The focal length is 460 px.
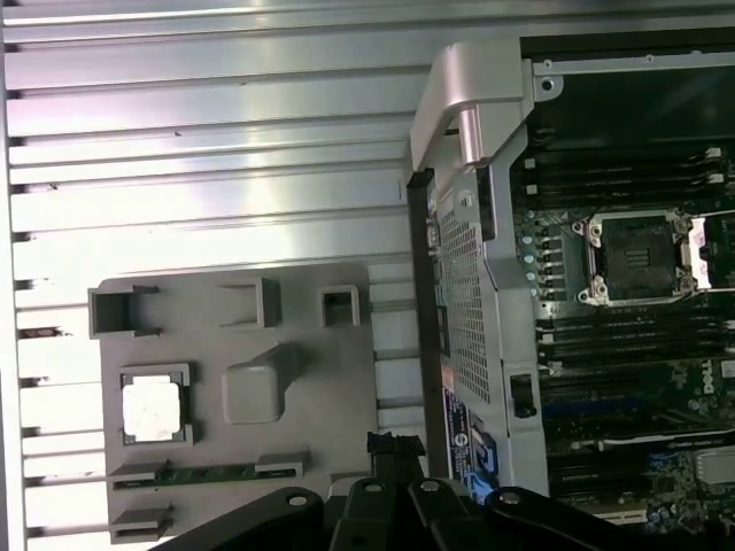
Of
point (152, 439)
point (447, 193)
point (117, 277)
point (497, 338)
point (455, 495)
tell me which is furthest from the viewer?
point (117, 277)

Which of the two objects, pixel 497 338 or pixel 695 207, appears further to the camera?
pixel 695 207

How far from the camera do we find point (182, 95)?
37.9 centimetres

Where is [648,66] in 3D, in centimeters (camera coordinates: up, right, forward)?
(10.4, 13.5, 21.6)

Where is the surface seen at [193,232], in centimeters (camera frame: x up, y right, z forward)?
(4.0, -14.3, 37.3)

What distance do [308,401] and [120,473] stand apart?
150mm

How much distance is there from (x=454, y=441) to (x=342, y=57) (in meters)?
0.329

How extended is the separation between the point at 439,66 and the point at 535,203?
0.175 metres

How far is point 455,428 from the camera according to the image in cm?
35.6

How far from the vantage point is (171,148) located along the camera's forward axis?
14.83 inches

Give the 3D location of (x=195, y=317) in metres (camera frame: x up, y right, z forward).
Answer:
(-0.029, -0.138, 0.365)

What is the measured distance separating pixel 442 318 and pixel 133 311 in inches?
9.68

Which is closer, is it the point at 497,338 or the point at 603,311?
the point at 497,338

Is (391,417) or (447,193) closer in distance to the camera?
(447,193)

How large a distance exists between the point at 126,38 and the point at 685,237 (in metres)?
0.489

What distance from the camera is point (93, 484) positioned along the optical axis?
364mm

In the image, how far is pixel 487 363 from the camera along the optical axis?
0.231 metres

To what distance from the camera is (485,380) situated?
239 millimetres

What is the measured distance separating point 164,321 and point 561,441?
0.306m

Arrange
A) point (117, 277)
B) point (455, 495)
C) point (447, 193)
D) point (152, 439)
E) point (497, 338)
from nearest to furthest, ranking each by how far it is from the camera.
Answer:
point (455, 495)
point (497, 338)
point (447, 193)
point (152, 439)
point (117, 277)

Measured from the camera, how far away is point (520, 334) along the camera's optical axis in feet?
0.680

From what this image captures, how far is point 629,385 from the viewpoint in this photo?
36.0 centimetres

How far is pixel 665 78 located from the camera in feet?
0.754
